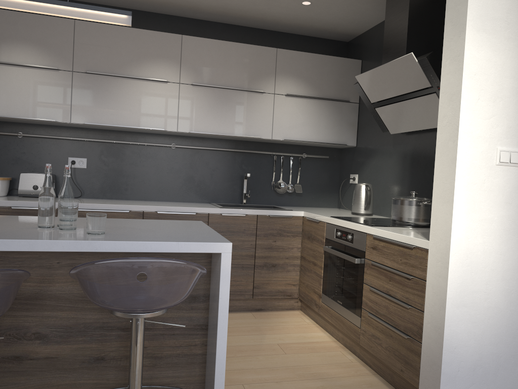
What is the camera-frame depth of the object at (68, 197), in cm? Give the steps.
Edge pixels: (67, 164), (67, 230)
True size parallel to the image plane ≈ 26.5 cm
Size in pixels = 230 − 164 = 66 px
Focal length ≈ 450 px
Distance from the camera = focal length × true size ÷ size in pixels = 450 × 26.5 ÷ 66 = 180.7 cm
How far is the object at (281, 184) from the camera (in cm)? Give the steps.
Edge pixels: (282, 155), (282, 193)
True size parallel to the image plane ≈ 36.5 cm
Size in pixels = 193 − 155 = 38 px
Distance from the camera = focal length × true size ÷ size in pixels = 450 × 36.5 ÷ 38 = 432.2 cm
